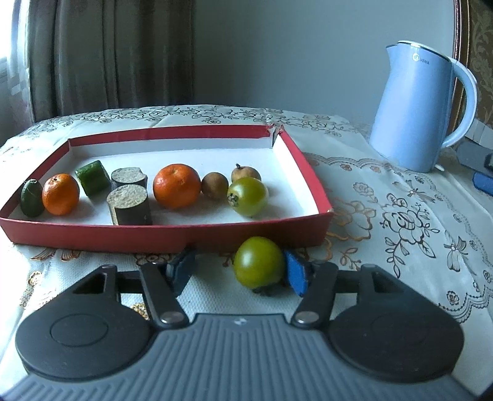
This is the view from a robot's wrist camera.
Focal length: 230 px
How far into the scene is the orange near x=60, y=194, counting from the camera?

Around 170 mm

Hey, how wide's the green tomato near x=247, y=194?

Around 33 mm

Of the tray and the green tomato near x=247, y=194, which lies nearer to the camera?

The green tomato

